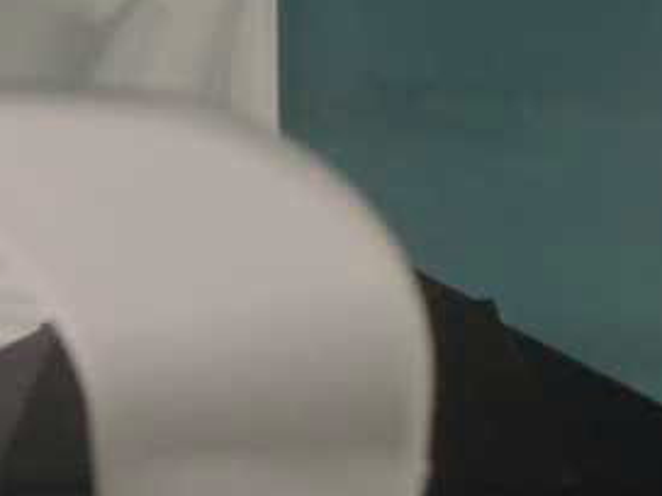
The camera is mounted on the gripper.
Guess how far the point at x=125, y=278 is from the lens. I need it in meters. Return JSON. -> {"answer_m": 0.083}
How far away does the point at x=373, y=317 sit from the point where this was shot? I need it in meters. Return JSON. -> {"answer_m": 0.084}
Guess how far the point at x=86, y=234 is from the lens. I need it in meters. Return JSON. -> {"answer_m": 0.082}
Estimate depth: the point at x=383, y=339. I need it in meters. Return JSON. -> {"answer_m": 0.085}
